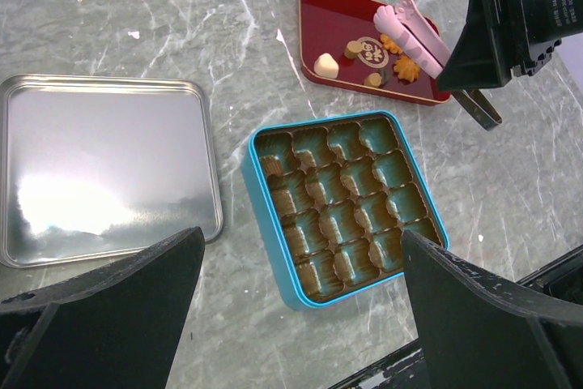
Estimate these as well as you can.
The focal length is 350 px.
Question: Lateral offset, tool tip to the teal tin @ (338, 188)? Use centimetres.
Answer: 3.1 centimetres to the right

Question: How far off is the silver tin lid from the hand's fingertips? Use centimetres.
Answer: 27.3 centimetres

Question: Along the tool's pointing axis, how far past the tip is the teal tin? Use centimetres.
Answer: 17.8 centimetres

